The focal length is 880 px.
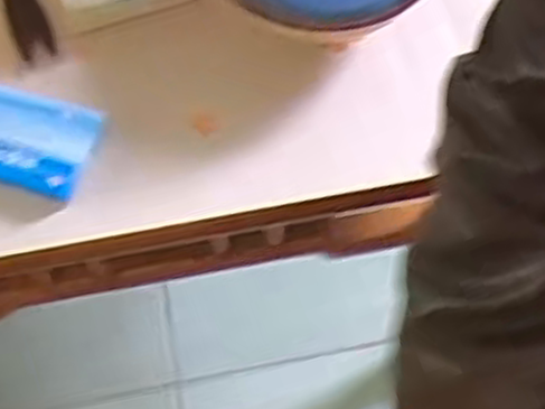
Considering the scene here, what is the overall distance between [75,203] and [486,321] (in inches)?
14.27

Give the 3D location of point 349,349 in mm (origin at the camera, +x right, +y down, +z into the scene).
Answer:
(103, 192, 1174)

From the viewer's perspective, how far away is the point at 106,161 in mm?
664

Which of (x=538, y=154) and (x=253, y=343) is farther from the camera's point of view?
(x=253, y=343)

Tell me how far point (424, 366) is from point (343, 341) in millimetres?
777

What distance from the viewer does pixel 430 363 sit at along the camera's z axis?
1.311 feet

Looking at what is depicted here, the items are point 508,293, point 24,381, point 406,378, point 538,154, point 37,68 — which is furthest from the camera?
point 24,381

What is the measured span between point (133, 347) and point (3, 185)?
1.813 ft

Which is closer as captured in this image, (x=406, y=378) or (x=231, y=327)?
(x=406, y=378)

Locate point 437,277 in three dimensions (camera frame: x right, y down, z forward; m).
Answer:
(0.072, 0.032, 0.383)

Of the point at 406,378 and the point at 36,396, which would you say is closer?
the point at 406,378

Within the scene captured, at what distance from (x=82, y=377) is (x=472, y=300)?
0.88m

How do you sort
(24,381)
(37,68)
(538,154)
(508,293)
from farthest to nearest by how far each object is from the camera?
1. (24,381)
2. (37,68)
3. (508,293)
4. (538,154)

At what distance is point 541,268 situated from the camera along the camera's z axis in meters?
0.36

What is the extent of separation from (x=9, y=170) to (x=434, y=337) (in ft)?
1.26

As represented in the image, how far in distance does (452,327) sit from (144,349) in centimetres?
83.1

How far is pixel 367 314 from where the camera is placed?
115.5 centimetres

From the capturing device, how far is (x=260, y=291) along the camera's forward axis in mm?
1155

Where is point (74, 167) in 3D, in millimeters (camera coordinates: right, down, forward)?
(-146, -27, 652)

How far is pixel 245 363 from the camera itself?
1185 millimetres

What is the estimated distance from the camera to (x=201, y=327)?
3.831ft

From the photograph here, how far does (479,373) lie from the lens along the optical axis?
0.39m

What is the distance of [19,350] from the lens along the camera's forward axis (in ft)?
3.74
